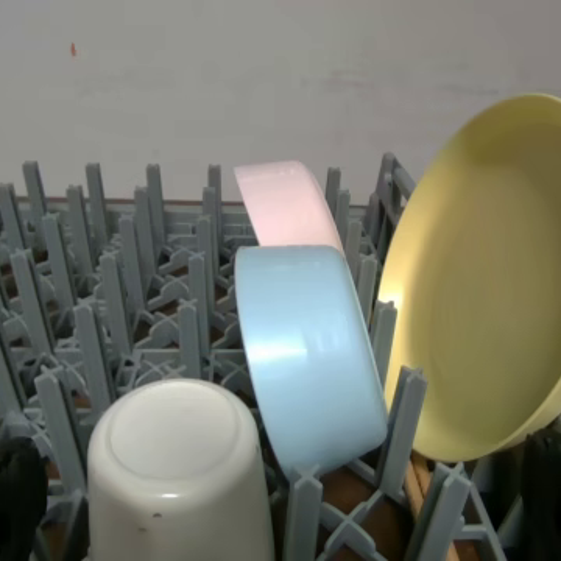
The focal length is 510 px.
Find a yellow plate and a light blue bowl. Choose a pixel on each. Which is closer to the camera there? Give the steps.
Yellow plate: at (508, 262), depth: about 25.3 cm
Light blue bowl: at (317, 387), depth: about 19.6 cm
Compare the depths: 19.6 < 25.3
Closer: light blue bowl
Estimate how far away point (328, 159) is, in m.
0.59
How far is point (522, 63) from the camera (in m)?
0.54
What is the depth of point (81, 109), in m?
0.55
